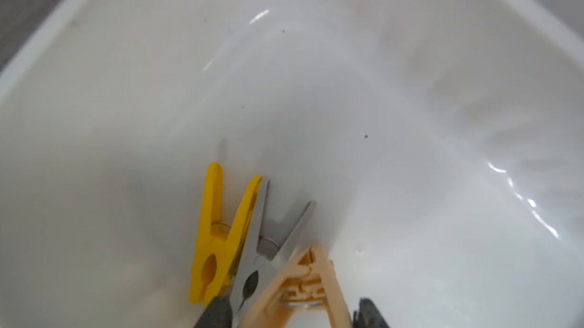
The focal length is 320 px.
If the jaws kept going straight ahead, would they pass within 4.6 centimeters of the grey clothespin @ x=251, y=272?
yes

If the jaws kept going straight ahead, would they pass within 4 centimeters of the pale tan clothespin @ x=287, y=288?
yes

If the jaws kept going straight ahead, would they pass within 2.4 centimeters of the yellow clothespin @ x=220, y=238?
no

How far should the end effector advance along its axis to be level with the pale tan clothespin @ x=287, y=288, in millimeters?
21

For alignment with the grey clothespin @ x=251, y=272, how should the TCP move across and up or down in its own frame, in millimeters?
left: 22, then down: 22

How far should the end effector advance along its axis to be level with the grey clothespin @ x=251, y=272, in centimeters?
3.3

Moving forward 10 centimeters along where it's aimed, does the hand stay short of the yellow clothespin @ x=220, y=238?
no

